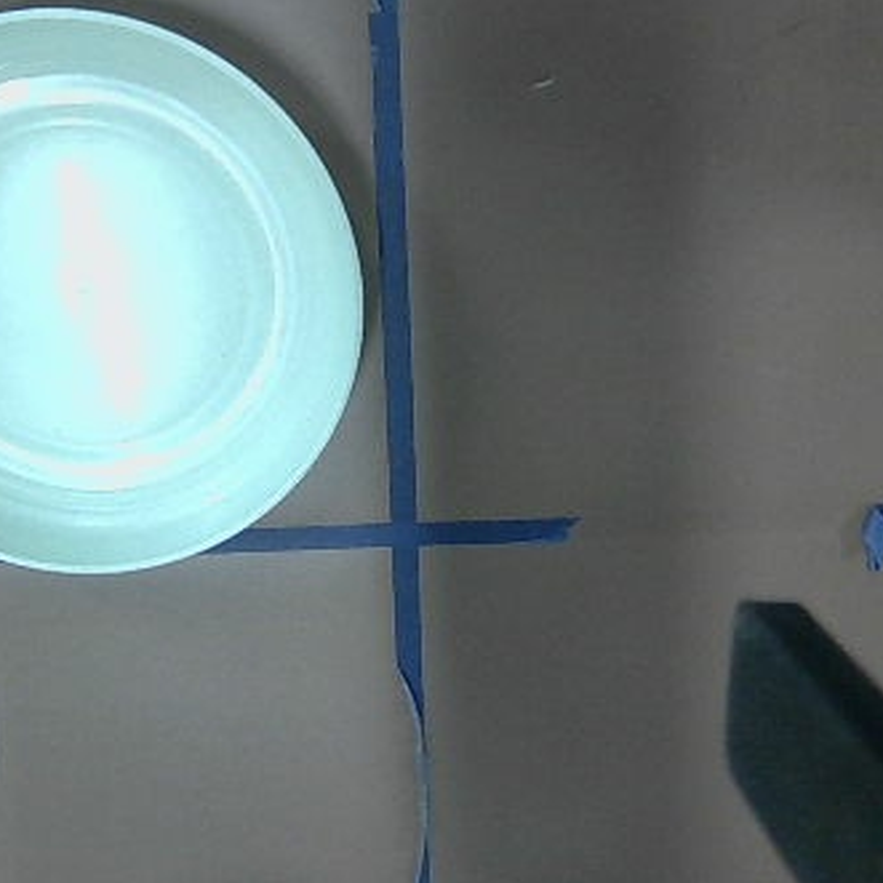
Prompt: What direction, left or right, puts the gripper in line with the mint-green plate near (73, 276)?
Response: left

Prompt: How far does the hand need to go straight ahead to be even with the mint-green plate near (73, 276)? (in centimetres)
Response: about 27.8 cm

